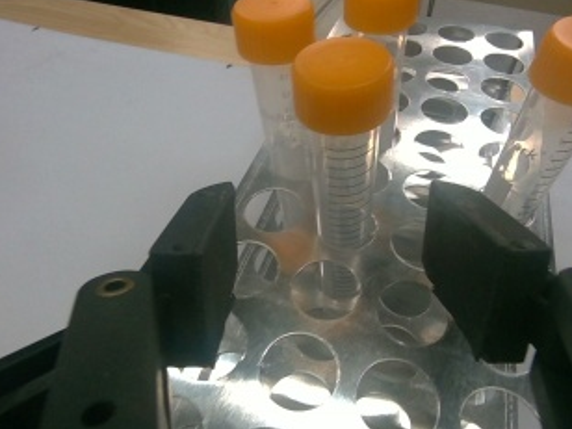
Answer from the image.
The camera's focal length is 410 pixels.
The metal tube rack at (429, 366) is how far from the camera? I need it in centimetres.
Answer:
9.4 cm from the camera.
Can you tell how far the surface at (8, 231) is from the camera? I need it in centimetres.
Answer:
Close to 22.4 cm.
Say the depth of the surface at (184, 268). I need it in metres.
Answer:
0.072 m.
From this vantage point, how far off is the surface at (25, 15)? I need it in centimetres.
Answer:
About 44.5 cm from the camera.
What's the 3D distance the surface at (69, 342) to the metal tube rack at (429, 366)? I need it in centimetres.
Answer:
Around 7.6 cm, point to point.
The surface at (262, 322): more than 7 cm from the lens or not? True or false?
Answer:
True
